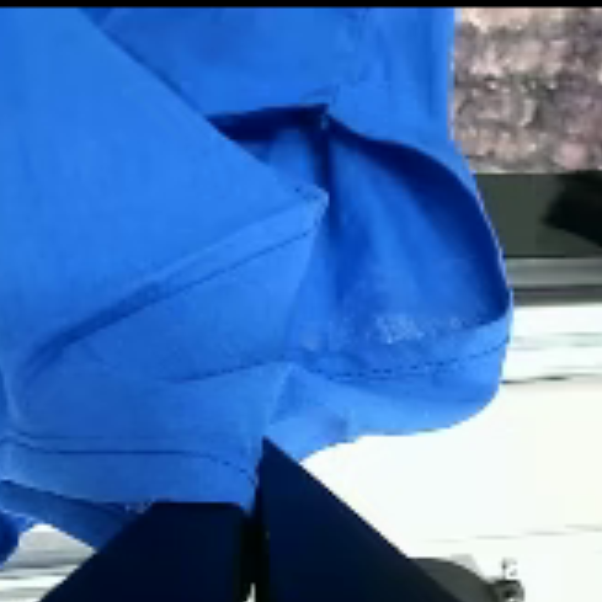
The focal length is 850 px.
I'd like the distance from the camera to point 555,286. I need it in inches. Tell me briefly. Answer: Close to 15.9 inches.
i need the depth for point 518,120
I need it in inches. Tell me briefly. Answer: 14.7 inches from the camera.
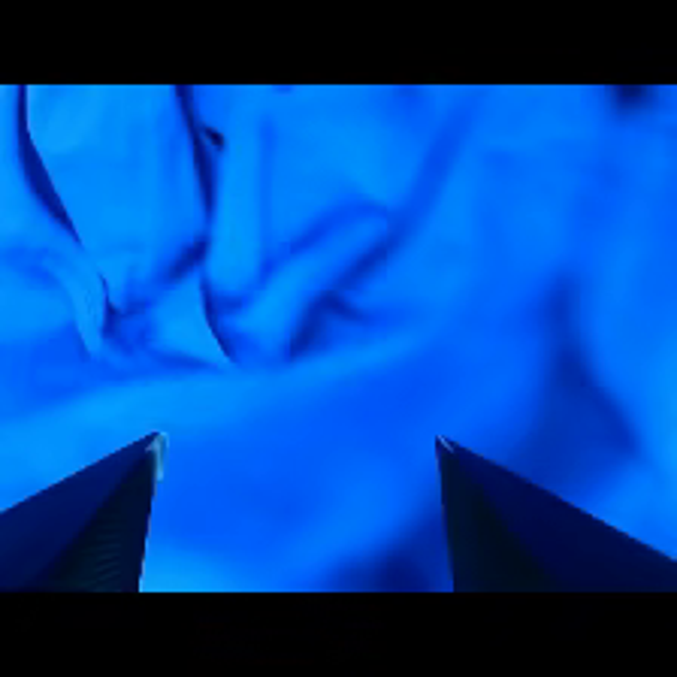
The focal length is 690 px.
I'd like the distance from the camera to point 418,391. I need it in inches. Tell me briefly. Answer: Close to 10.6 inches.
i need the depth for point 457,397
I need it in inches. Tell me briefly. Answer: 10.4 inches from the camera.
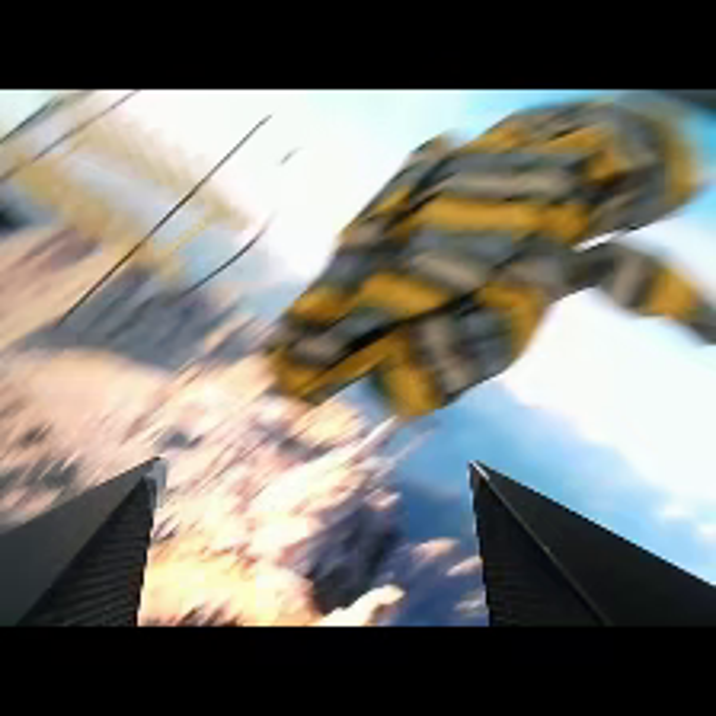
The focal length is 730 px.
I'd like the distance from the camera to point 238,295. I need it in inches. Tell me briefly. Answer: Close to 30.2 inches.
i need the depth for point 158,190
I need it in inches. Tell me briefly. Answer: 35.7 inches from the camera.
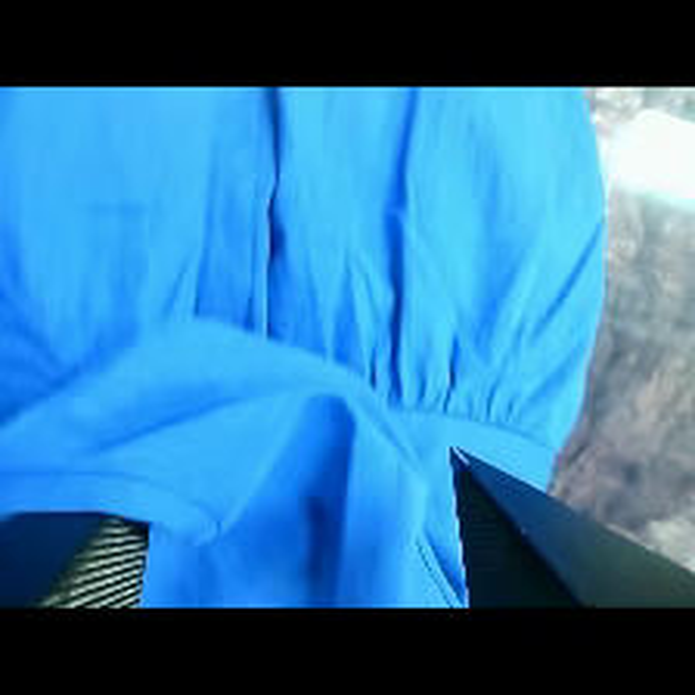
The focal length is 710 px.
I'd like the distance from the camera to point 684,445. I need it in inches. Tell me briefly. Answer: Close to 12.4 inches.
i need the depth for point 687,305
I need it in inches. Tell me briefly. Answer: 11.9 inches from the camera.
